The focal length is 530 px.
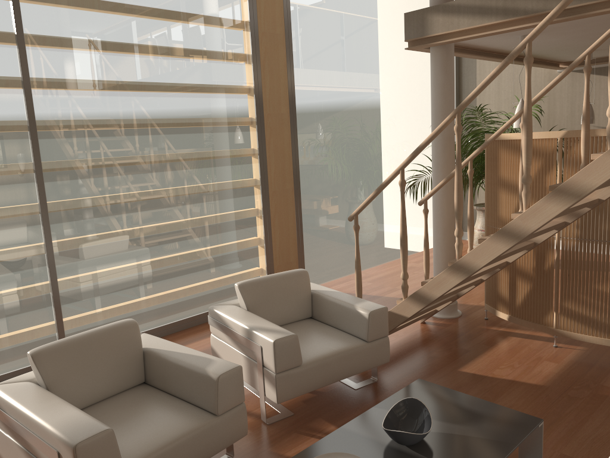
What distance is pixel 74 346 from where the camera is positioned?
269 centimetres

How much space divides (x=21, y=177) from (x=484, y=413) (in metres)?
3.47

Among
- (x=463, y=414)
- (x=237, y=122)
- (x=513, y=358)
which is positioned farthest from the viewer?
(x=237, y=122)

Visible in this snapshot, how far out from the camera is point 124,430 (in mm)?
2441

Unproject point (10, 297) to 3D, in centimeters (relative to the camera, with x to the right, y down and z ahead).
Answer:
(-216, 50, 388)

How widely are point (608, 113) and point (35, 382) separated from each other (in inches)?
124

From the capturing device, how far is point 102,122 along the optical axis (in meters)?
4.23

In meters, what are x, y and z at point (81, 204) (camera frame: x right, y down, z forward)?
(-1.76, -0.19, 4.16)

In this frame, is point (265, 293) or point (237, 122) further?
point (237, 122)

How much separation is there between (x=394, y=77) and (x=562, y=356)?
4230mm

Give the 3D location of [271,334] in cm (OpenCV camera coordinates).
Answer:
(-19, 61, 306)

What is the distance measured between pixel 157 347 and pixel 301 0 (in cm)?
417

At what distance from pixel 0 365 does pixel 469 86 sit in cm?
691

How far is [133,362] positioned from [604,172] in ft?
8.72

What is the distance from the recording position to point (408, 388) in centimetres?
291

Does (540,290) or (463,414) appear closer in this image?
(463,414)

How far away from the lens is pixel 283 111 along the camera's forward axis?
5.57m

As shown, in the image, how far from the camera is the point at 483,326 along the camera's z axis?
181 inches

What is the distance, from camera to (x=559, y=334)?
4.03 meters

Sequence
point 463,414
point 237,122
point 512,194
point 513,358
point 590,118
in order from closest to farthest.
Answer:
point 463,414, point 513,358, point 512,194, point 237,122, point 590,118

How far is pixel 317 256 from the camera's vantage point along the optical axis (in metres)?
6.12

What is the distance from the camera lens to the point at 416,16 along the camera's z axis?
14.6ft

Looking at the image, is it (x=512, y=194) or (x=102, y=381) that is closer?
(x=102, y=381)
